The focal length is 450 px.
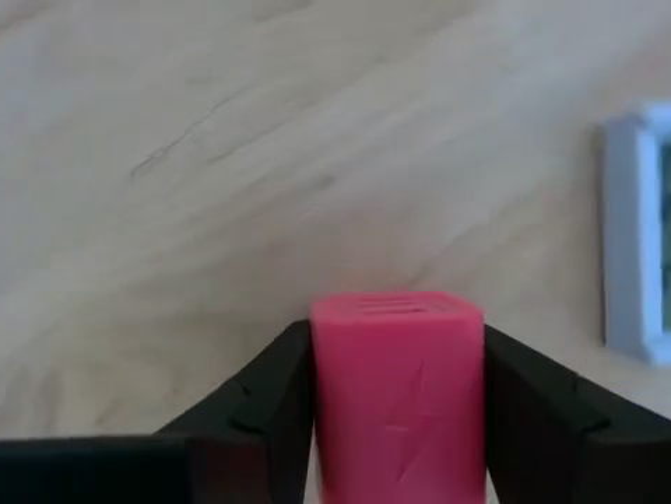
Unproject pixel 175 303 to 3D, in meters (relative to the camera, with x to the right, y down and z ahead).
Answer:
(-0.036, 0.012, 0.103)

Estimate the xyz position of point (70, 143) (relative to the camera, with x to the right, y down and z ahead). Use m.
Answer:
(-0.057, -0.023, 0.098)

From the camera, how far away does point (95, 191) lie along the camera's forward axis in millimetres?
100

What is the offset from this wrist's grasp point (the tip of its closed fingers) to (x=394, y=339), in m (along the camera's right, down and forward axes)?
(-0.002, -0.005, -0.030)

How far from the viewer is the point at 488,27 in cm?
11.1

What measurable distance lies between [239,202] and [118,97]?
34 millimetres

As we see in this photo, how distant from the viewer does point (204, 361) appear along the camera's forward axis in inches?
4.13

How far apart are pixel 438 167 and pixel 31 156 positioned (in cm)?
9.1

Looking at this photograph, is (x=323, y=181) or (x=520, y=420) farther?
(x=323, y=181)

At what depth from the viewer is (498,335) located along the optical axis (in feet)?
0.308

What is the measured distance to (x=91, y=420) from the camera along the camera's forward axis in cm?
10.2

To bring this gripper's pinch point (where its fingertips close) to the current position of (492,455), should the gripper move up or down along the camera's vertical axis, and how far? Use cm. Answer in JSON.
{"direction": "down", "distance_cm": 1.8}

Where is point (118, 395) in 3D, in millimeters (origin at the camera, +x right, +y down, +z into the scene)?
(-49, 32, 102)

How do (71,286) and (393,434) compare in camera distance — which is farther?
(71,286)

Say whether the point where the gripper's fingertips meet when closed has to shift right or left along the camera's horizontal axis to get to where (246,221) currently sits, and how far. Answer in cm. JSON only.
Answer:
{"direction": "left", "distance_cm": 3.3}

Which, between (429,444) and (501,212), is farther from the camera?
(501,212)

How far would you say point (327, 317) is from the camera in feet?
0.273

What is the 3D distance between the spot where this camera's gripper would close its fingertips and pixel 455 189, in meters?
0.040

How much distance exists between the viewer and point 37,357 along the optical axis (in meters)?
0.100

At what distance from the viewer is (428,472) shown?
79mm

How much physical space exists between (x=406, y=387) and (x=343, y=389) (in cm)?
1.1

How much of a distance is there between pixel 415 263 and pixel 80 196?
0.078 metres

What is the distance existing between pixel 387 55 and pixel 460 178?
3.4 centimetres

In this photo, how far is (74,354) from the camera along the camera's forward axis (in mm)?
101

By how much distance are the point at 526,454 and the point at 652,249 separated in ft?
0.209
